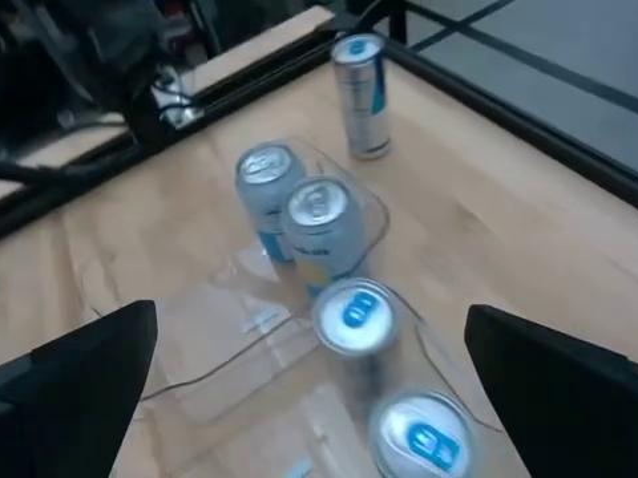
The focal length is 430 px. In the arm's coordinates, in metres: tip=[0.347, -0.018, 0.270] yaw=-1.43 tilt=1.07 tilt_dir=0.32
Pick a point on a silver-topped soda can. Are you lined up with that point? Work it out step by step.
Silver-topped soda can: pixel (420, 432)
Going straight down, the gripper lands at: (384, 449)
Error right in the image ≈ 0.018 m
Error up in the image ≈ 0.007 m
Image right, in the arm's axes = (cos(yaw), sin(yaw)) = (cos(-1.43), sin(-1.43)) = (0.140, -0.990)
Image up, in the arm's axes = (-sin(yaw), cos(yaw)) = (0.990, 0.140)
Move = error right × image right + error up × image up = 0.018 × (0.140, -0.990) + 0.007 × (0.990, 0.140) = (0.009, -0.017) m
New position = tip + move = (0.347, -0.018) + (0.009, -0.017) = (0.356, -0.035) m
Length of the move = √(0.009² + (-0.017)²) = 0.019 m
Lined up (within 0.02 m)? 0.019 < 0.02, so yes
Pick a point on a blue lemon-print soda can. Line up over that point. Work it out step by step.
Blue lemon-print soda can: pixel (355, 310)
Going straight down, the gripper lands at: (384, 449)
Error right in the image ≈ -0.006 m
Error up in the image ≈ 0.080 m
Image right, in the arm's axes = (cos(yaw), sin(yaw)) = (cos(-1.43), sin(-1.43)) = (0.140, -0.990)
Image up, in the arm's axes = (-sin(yaw), cos(yaw)) = (0.990, 0.140)
Move = error right × image right + error up × image up = -0.006 × (0.140, -0.990) + 0.080 × (0.990, 0.140) = (0.078, 0.017) m
New position = tip + move = (0.347, -0.018) + (0.078, 0.017) = (0.425, -0.001) m
Length of the move = √(0.078² + 0.017²) = 0.080 m
Lined up to begin with (within 0.02 m)? 0.080 ≥ 0.02, so no
